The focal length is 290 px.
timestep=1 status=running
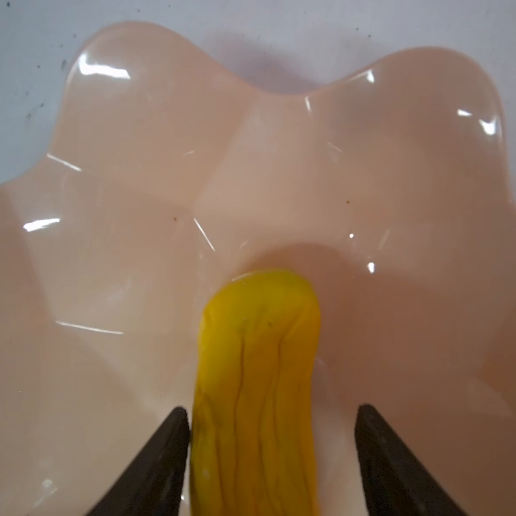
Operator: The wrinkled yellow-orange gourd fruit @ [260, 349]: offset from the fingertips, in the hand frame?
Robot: 0.1 centimeters left, 2.5 centimeters up, 0.4 centimeters forward
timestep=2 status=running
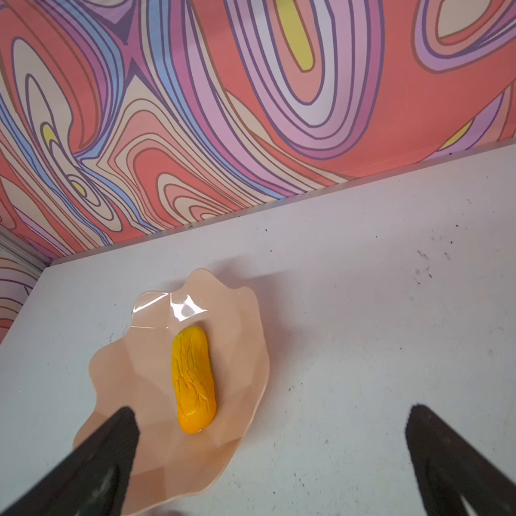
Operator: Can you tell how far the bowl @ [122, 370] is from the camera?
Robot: Approximately 39.1 centimeters
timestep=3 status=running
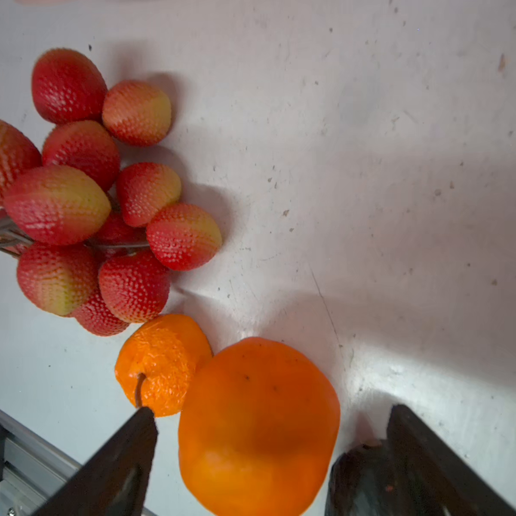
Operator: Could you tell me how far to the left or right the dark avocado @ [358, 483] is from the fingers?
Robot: 4.1 centimeters right
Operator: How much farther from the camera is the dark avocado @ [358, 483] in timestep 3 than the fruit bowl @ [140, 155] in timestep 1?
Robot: 2.5 centimeters
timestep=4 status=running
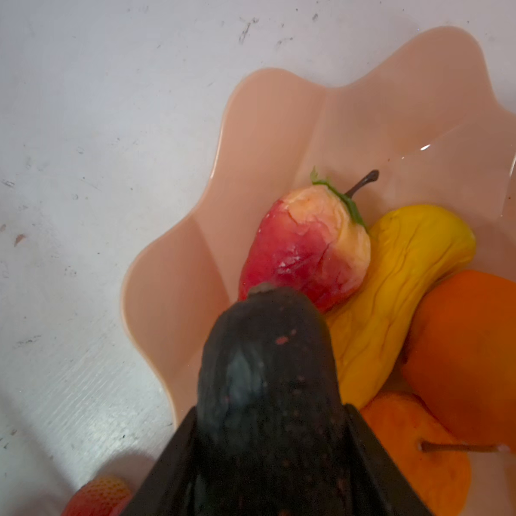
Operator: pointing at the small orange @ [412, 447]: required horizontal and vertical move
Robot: 6.3 centimeters right, 3.7 centimeters down
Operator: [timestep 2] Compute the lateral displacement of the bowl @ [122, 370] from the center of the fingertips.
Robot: 19.4 centimeters left
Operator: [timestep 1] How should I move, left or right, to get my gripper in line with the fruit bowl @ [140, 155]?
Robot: Left
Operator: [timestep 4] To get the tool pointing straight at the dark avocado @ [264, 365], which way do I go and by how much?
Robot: 0.0 centimeters left, 3.3 centimeters up
